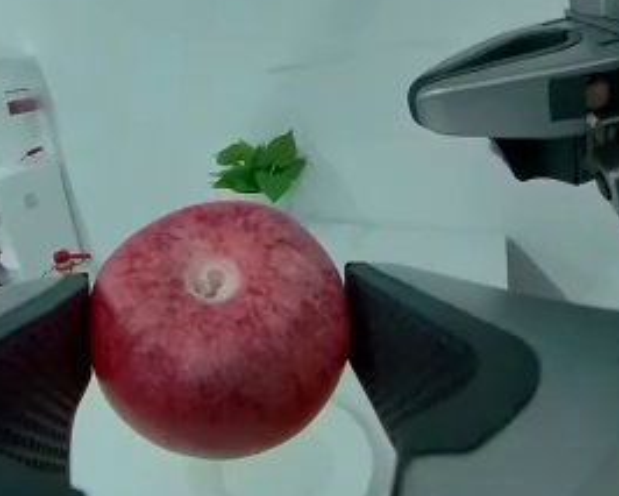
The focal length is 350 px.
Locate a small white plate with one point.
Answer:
[278, 478]

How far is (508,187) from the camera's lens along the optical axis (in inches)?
22.05

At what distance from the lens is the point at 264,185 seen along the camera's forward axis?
57.4 centimetres

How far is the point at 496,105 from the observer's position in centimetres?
14.4

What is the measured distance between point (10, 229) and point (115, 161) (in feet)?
1.928

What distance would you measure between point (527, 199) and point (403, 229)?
212mm

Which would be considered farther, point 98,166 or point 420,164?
point 98,166

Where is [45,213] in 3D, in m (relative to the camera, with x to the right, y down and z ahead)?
(-1.046, -0.065, 1.184)

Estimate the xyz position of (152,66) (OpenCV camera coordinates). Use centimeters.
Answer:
(-39.1, -44.4, 73.9)

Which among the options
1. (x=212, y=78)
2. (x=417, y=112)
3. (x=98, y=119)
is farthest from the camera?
(x=98, y=119)

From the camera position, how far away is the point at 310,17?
53.2 cm

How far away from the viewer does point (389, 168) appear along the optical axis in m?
0.625

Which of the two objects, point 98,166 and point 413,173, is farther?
point 98,166

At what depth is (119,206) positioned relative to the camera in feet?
3.541

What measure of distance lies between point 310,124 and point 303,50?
142 mm

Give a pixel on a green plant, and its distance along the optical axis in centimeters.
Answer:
(264,166), 63.4 centimeters

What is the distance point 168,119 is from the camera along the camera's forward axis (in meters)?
0.796

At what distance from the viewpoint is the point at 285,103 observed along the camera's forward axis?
64.0 cm

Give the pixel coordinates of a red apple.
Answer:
(219, 329)

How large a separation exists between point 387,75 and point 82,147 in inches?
42.50
